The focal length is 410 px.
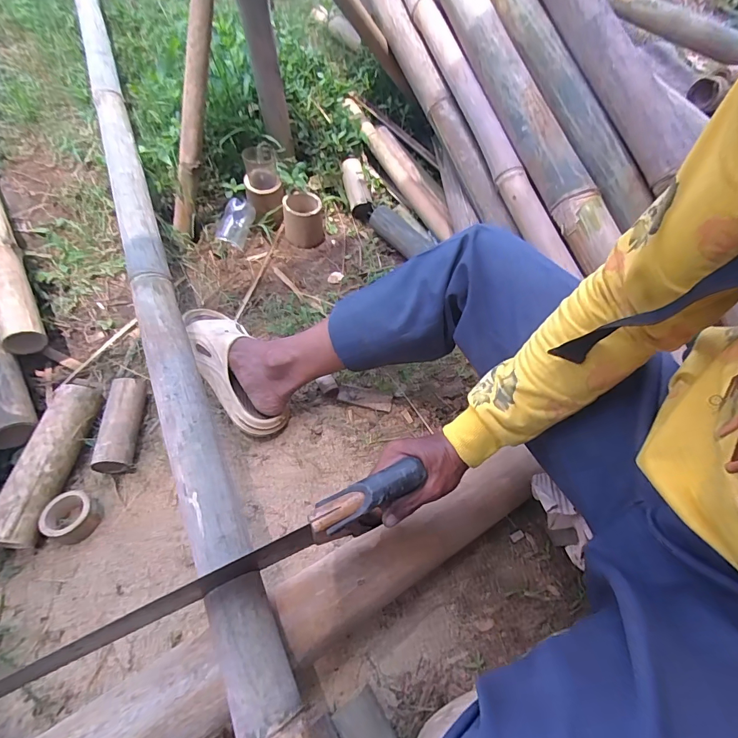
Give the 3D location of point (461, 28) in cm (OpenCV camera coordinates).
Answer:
(17.5, -63.7, 74.0)

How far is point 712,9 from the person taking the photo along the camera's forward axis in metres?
1.373

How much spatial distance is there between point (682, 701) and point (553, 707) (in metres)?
0.064

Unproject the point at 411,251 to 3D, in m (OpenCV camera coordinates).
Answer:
(0.098, -0.263, 0.897)

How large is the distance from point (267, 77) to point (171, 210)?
34.9 cm

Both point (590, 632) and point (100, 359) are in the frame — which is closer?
point (590, 632)

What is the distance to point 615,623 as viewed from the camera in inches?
10.43

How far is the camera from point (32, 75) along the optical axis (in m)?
1.071

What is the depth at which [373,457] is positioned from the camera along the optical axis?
0.678 m

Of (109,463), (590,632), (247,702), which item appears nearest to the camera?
(590,632)

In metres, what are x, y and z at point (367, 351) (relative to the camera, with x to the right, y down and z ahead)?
(0.000, -0.027, 0.599)

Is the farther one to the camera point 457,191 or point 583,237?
point 457,191

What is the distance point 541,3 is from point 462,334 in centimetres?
65.2

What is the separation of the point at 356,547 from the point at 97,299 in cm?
73.0

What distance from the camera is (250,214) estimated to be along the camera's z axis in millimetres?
925

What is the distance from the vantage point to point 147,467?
2.218ft

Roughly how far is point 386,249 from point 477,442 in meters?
0.612

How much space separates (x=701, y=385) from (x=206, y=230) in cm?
94.7

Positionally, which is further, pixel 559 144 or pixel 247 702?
pixel 559 144

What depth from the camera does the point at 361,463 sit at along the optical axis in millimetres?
670

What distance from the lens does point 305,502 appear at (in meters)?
0.633

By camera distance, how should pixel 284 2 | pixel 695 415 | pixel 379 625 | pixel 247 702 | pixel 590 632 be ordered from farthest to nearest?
pixel 284 2 → pixel 379 625 → pixel 247 702 → pixel 695 415 → pixel 590 632

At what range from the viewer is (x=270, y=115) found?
3.018 feet
